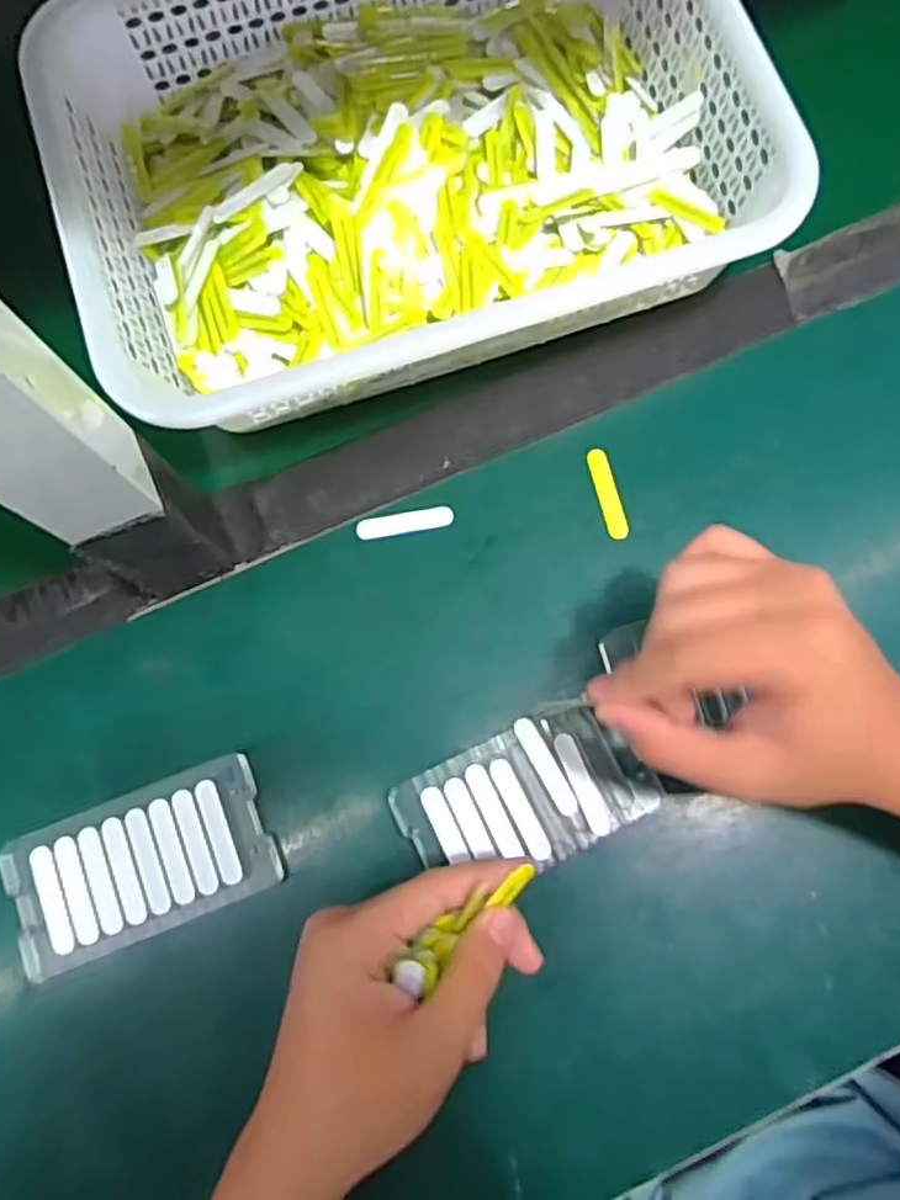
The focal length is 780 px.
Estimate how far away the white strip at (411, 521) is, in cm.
41.7
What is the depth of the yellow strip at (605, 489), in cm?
42.0
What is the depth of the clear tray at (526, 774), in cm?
38.3
